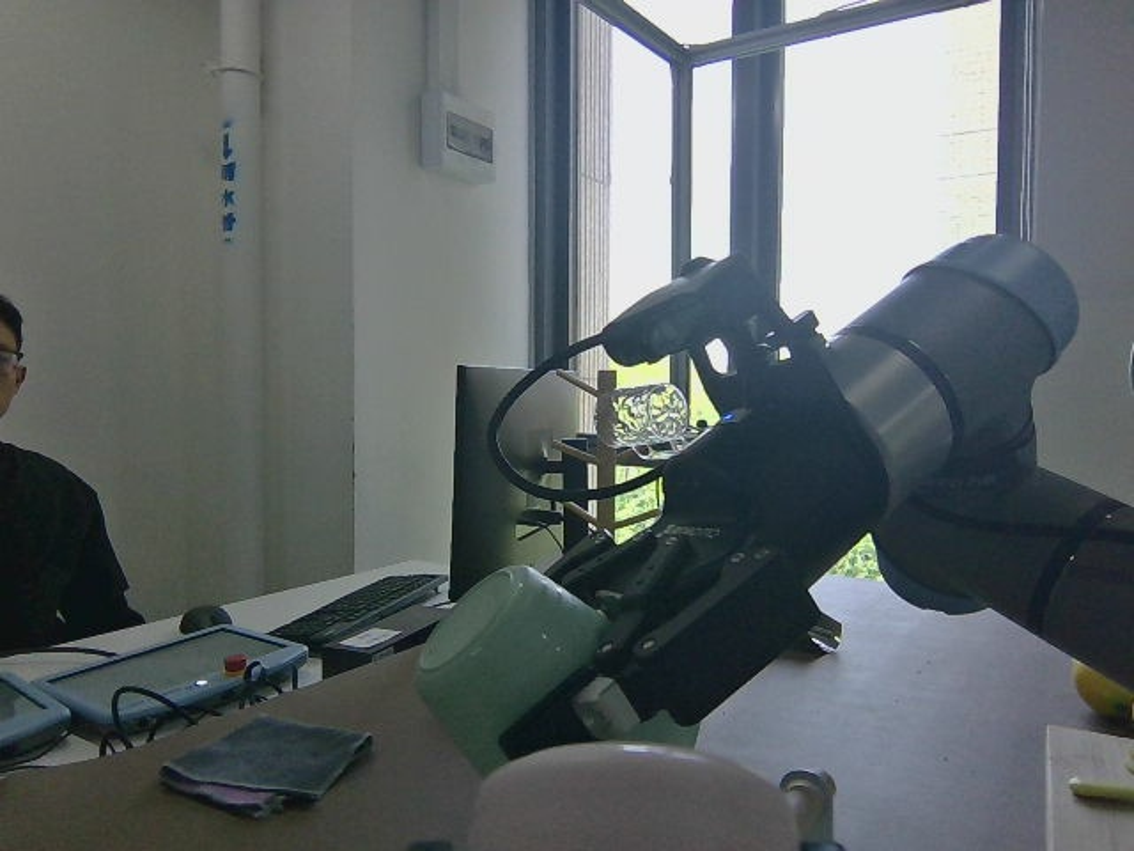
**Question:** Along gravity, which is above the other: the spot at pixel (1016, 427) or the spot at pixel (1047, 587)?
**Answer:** the spot at pixel (1016, 427)

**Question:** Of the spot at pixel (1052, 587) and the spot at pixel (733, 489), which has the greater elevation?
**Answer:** the spot at pixel (733, 489)

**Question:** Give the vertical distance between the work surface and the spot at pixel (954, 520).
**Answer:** 255 millimetres

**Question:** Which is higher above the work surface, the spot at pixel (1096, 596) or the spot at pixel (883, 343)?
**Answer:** the spot at pixel (883, 343)

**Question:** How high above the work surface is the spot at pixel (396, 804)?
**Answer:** 0 millimetres

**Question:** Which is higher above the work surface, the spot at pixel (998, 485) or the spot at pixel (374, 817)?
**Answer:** the spot at pixel (998, 485)

